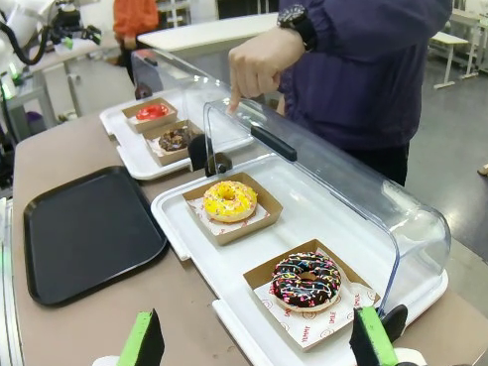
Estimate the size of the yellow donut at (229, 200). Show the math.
Physical size ~ 9.1 cm
Edge pixels: (203, 201), (256, 201)
Size in the image = 256 - 203 = 53 px
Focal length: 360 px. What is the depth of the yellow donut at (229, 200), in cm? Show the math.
Depth = focal length * physical size / size in the image = 360 * 9.1 / 53 = 61.8 cm
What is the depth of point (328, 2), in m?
0.474
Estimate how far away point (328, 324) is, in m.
0.429
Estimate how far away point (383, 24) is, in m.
0.476
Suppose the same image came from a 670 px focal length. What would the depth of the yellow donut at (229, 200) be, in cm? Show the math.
Depth = focal length * physical size / size in the image = 670 * 9.1 / 53 = 115.0 cm
